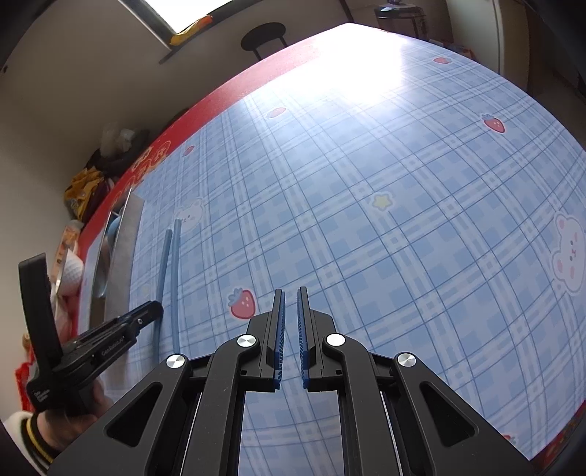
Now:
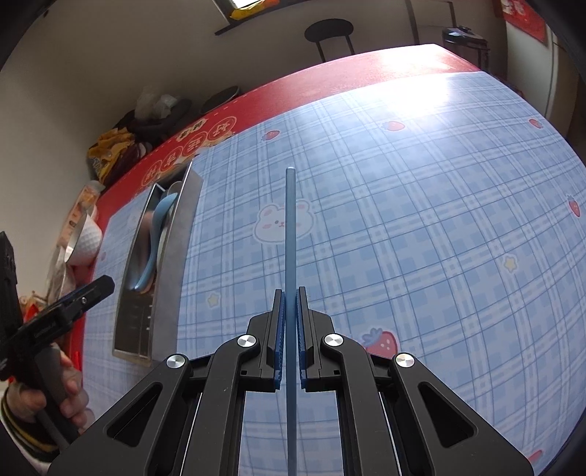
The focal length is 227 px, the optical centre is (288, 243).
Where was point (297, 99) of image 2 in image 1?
[213, 112]
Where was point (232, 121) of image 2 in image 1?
[167, 145]
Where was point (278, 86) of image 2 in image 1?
[206, 102]
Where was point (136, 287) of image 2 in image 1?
[102, 294]
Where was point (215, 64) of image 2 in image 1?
[164, 91]
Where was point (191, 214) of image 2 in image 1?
[134, 230]
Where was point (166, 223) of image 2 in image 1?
[117, 240]
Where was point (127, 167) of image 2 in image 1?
[99, 202]
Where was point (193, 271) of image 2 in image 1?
[136, 272]
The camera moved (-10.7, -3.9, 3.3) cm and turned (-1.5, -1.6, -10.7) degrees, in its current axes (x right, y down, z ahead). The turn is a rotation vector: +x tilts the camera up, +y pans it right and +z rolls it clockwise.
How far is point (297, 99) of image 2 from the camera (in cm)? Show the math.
Match in image 1: (213, 112)
Lens distortion: too large to triangulate
Depth by eye ≈ 35.2 cm
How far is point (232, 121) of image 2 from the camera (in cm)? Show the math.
Match in image 1: (167, 145)
Lens distortion: too large to triangulate
Depth by eye ≈ 41.0 cm
